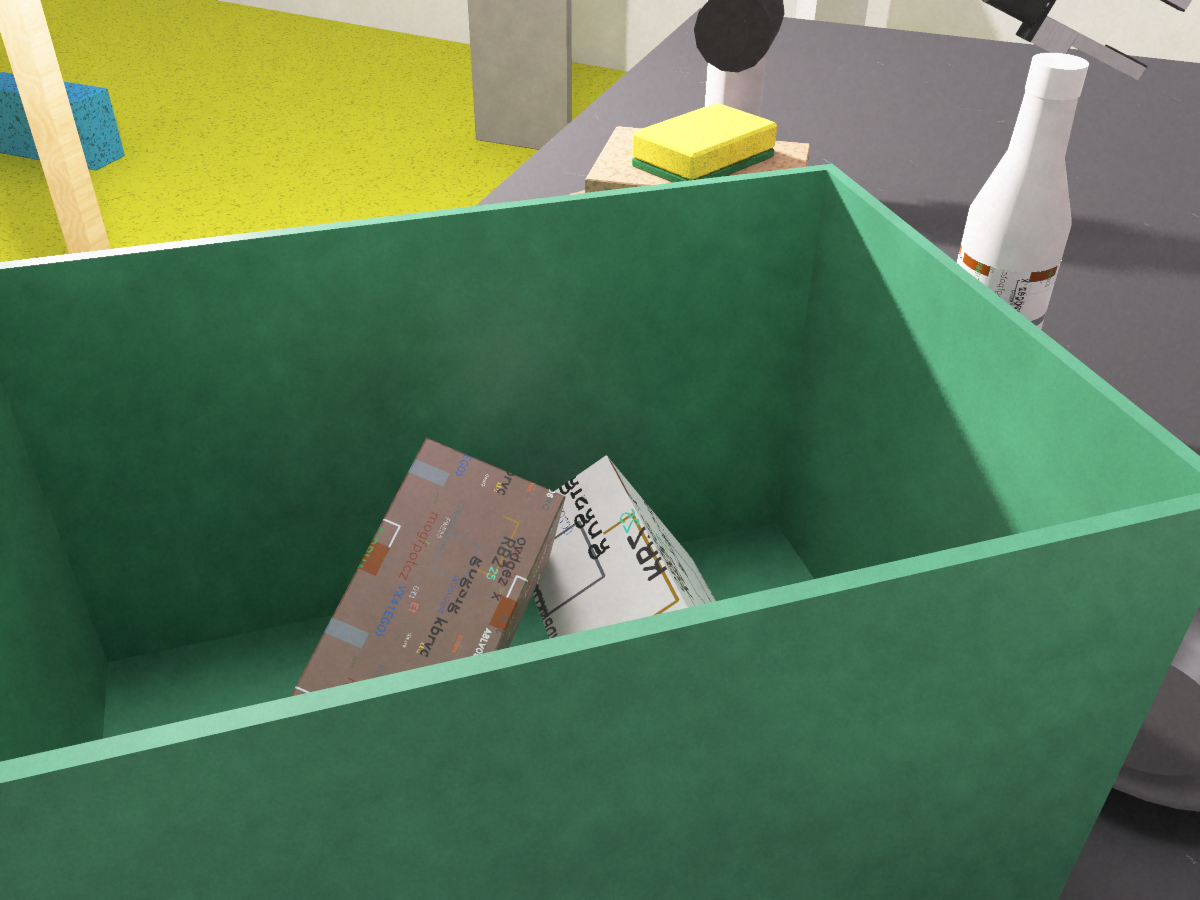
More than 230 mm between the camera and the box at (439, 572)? yes
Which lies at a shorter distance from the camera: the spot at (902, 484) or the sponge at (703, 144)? the spot at (902, 484)
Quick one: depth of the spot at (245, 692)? 529 mm
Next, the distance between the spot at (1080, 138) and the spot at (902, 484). 833 mm
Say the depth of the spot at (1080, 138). 1148 mm
